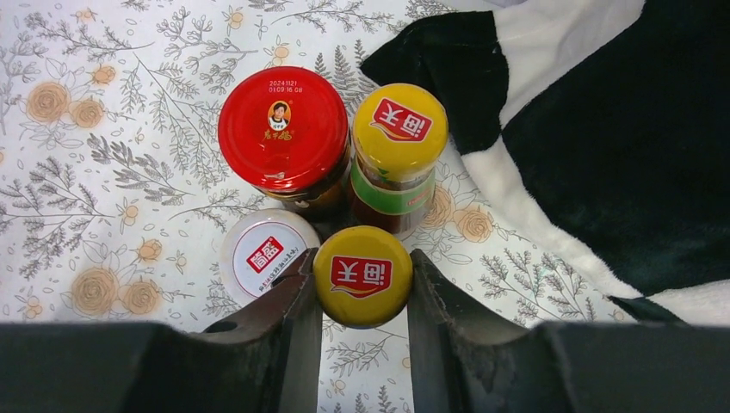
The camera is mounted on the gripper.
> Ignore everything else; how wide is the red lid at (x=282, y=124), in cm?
6.4
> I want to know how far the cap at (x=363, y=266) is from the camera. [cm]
11.7
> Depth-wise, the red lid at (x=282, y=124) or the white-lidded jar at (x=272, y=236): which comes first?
red lid
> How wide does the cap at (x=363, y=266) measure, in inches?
1.2
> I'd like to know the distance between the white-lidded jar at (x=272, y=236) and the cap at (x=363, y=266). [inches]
4.4
